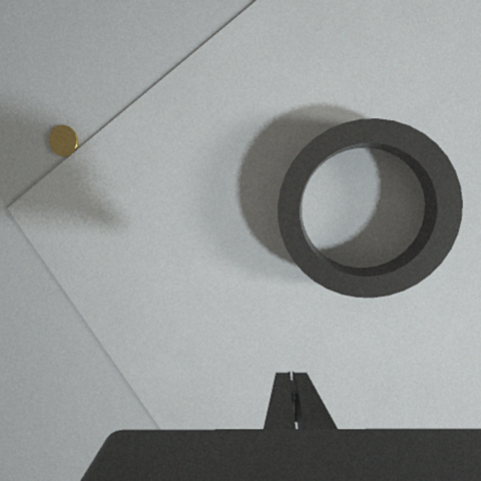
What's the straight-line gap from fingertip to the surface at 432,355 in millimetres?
That's about 137 millimeters.
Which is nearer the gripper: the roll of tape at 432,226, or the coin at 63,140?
It's the roll of tape that's closer.
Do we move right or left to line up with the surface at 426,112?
I'm going with right.
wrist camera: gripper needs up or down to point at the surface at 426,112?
That's a move up.
